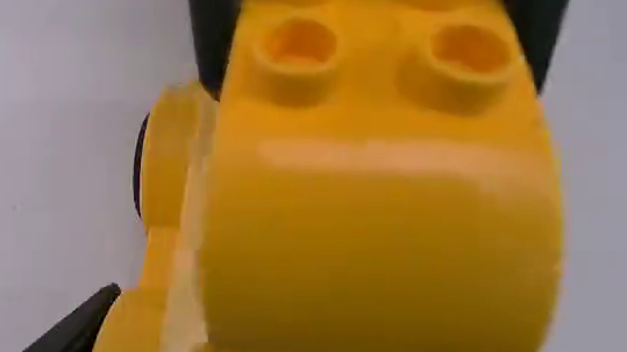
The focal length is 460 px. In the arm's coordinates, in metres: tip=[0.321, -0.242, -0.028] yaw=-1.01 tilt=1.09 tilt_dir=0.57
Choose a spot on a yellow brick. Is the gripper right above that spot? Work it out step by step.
Yellow brick: at (382, 242)
Going straight down, the gripper lands at: (267, 307)
Offset right in the image ≈ 0.011 m
Offset up in the image ≈ -0.012 m (measured in the arm's xy plane; from this camera angle, the point appears above the landing spot)
Image right, in the arm's axes = (cos(yaw), sin(yaw)) = (cos(-1.01), sin(-1.01)) = (0.532, -0.847)
Image up, in the arm's axes = (-sin(yaw), cos(yaw)) = (0.847, 0.532)
Move = offset right × image right + offset up × image up = 0.011 × (0.532, -0.847) + (-0.012) × (0.847, 0.532) = (-0.004, -0.016) m
New position = tip + move = (0.321, -0.242) + (-0.004, -0.016) = (0.317, -0.258) m
Length of the move = √((-0.004)² + (-0.016)²) = 0.016 m
Lined up (within 0.02 m)? 0.016 < 0.02, so yes
